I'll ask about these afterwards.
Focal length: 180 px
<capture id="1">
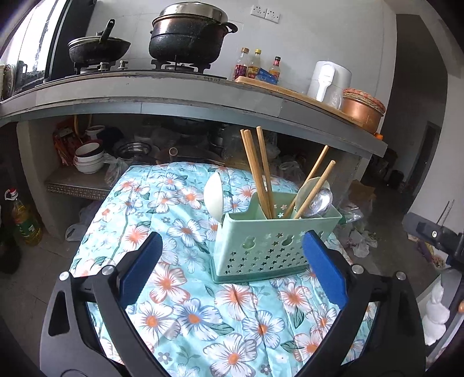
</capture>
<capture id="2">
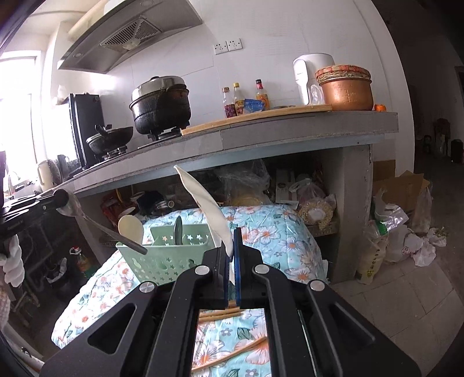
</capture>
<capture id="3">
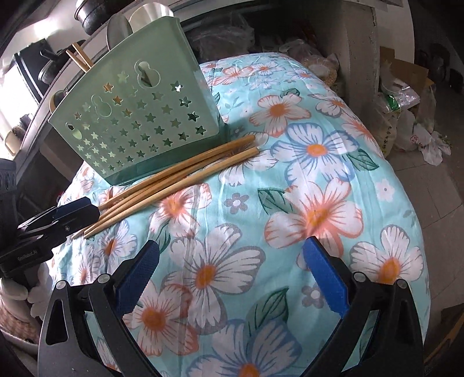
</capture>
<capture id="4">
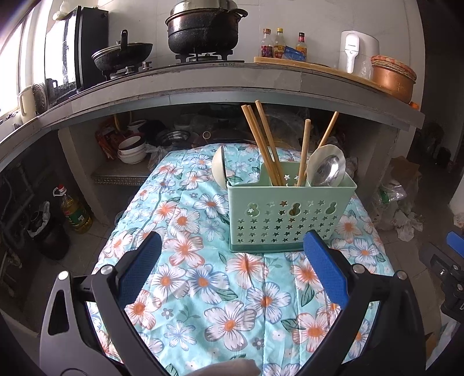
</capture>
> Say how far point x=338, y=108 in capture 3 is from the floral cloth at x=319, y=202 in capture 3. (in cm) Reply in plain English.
The floral cloth at x=319, y=202 in capture 3 lies at a distance from point x=338, y=108 in capture 3 of about 12.6 cm.
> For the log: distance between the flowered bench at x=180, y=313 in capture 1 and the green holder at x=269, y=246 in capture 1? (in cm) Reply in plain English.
Measured point to point, the flowered bench at x=180, y=313 in capture 1 and the green holder at x=269, y=246 in capture 1 are 16.0 cm apart.
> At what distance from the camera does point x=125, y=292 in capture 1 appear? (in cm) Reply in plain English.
Seen from the camera, point x=125, y=292 in capture 1 lies at a depth of 5.9 cm.
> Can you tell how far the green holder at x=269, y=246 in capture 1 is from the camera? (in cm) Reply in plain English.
The camera's distance to the green holder at x=269, y=246 in capture 1 comes out to 23.3 cm.
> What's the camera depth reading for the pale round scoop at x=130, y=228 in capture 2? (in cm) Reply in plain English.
The depth at the pale round scoop at x=130, y=228 in capture 2 is 32.3 cm.
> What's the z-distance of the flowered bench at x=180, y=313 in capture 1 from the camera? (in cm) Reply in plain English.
The estimated depth of the flowered bench at x=180, y=313 in capture 1 from the camera is 19.0 cm.
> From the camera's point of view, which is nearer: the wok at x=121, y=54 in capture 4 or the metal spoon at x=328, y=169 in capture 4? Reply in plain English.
Between the wok at x=121, y=54 in capture 4 and the metal spoon at x=328, y=169 in capture 4, the one closer to the camera is the metal spoon.
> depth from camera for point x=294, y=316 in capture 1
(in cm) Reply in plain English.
Point x=294, y=316 in capture 1 is at a depth of 21.6 cm.
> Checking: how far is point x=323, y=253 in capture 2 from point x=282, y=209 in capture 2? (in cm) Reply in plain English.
The actual distance between point x=323, y=253 in capture 2 and point x=282, y=209 in capture 2 is close to 42.5 cm.
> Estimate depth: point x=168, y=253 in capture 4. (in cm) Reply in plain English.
The z-distance from the camera to point x=168, y=253 in capture 4 is 27.7 cm.
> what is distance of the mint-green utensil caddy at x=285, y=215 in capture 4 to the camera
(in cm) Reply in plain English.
The depth at the mint-green utensil caddy at x=285, y=215 in capture 4 is 24.2 cm.
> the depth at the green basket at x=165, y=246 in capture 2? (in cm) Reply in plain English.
In camera coordinates, the green basket at x=165, y=246 in capture 2 has a depth of 24.6 cm.
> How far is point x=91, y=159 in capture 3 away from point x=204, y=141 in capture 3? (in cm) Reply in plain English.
The actual distance between point x=91, y=159 in capture 3 and point x=204, y=141 in capture 3 is close to 15.3 cm.
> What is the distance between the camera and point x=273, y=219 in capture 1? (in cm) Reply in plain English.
The camera's distance to point x=273, y=219 in capture 1 comes out to 20.4 cm.
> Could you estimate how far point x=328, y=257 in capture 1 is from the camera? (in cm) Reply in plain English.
Measured from the camera, point x=328, y=257 in capture 1 is 8.0 cm away.
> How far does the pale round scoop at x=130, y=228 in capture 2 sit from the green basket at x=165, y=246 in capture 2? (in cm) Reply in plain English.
The distance of the green basket at x=165, y=246 in capture 2 from the pale round scoop at x=130, y=228 in capture 2 is about 13.4 cm.
